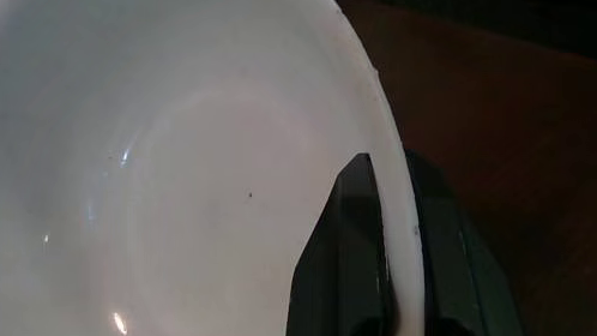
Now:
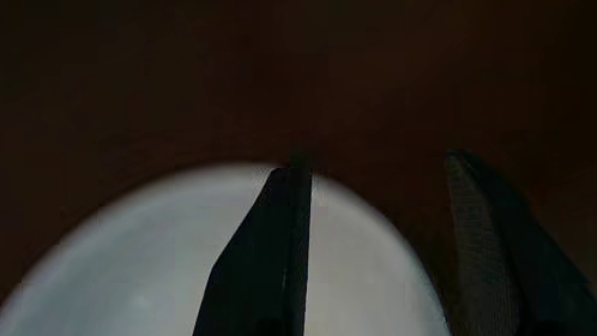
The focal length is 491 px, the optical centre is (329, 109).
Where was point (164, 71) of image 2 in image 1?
hidden
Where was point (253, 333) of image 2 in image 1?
on the gripper
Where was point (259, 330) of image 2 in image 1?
on the gripper
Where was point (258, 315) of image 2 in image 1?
on the gripper
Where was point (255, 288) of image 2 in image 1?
on the gripper
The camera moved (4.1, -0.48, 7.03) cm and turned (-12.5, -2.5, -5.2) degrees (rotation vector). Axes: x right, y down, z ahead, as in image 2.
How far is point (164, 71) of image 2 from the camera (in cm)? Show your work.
Same point in image 1: hidden, so can't triangulate
Estimated depth ~ 30.9 cm
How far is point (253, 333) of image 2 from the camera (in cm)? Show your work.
Same point in image 1: it moves with the camera, so can't triangulate
Estimated depth ~ 6.3 cm
